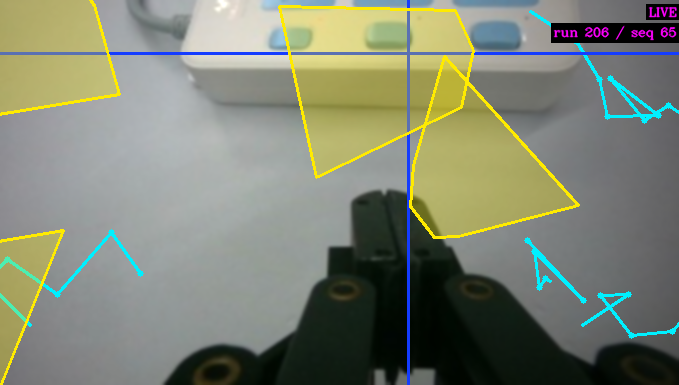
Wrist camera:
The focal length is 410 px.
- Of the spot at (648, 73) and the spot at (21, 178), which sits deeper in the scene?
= spot at (21, 178)
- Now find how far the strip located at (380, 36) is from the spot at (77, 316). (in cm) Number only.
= 17.1
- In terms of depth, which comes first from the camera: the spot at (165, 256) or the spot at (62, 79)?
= spot at (165, 256)
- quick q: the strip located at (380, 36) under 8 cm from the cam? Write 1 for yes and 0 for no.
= 0
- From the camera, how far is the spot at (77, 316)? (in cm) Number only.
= 17.2
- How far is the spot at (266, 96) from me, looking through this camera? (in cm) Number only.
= 18.9
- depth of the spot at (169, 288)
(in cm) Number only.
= 17.0
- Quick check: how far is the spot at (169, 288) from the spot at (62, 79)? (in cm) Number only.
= 14.4
